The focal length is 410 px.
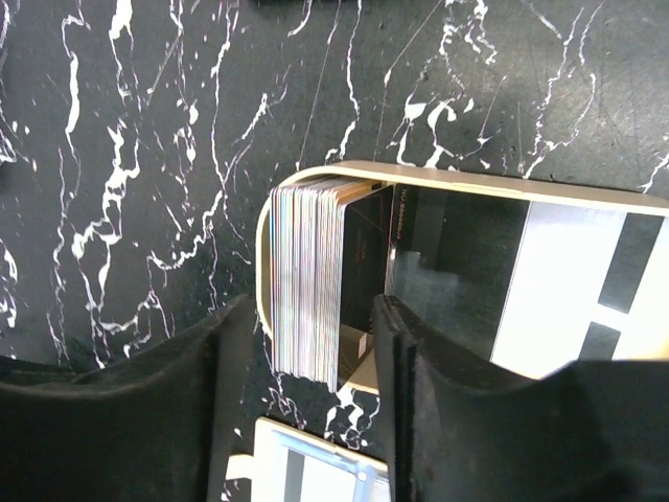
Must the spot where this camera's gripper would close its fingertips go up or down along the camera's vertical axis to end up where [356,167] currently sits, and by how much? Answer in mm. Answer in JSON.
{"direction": "up", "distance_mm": 52}

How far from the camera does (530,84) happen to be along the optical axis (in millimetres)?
169

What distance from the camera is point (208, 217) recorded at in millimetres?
248

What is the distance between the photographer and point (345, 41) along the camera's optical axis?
19.0cm

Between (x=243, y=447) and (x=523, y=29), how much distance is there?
305 mm

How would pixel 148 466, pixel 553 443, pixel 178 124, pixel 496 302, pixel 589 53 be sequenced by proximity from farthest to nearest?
1. pixel 178 124
2. pixel 496 302
3. pixel 589 53
4. pixel 148 466
5. pixel 553 443

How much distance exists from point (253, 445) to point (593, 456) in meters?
0.296

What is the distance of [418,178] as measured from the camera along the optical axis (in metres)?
0.155

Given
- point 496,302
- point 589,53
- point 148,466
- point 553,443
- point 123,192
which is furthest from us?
point 123,192

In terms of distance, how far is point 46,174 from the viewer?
0.288 metres

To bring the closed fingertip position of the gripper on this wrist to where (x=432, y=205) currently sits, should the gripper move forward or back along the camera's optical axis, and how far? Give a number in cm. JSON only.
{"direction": "forward", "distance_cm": 4.8}

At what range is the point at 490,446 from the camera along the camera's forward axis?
0.057 metres

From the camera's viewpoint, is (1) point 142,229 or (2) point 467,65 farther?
(1) point 142,229

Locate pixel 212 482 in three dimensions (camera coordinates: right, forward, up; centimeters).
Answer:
(-3.0, 10.0, -5.6)

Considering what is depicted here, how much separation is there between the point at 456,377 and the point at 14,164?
35.2 cm

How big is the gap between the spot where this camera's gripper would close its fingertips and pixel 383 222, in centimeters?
6.4

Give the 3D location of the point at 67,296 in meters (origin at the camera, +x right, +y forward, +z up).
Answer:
(-0.211, 0.321, -0.033)

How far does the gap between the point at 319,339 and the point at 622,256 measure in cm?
13.5

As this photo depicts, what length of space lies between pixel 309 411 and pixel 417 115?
0.191 meters

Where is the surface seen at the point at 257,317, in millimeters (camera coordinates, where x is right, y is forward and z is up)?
(-48, 256, -39)

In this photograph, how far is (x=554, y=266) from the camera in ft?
0.607

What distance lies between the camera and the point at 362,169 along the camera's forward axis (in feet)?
0.540

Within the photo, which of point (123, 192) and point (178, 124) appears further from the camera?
point (123, 192)

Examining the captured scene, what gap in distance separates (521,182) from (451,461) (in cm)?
12.8

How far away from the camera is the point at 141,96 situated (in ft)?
0.787

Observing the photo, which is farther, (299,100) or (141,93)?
(141,93)

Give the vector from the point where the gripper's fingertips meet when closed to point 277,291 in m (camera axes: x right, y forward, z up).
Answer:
(-0.016, 0.023, 0.002)
